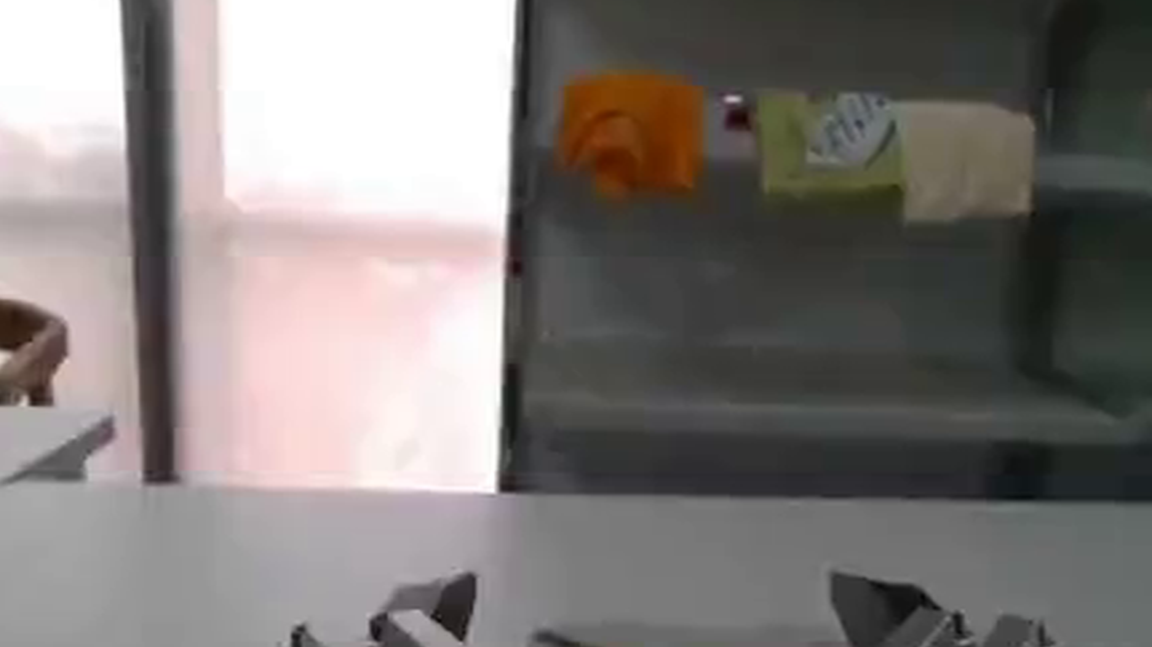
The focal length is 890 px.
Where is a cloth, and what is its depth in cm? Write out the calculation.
Location: (634, 113)
Edge pixels: (559, 135), (701, 135)
Apparent size = 701 - 559 = 142 px
Real size ≈ 18.2 cm
Distance from the camera = focal length · real size / apparent size = 890 · 18.2 / 142 = 114.1 cm
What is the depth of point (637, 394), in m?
1.24
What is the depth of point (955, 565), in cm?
56.9
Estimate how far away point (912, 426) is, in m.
1.23
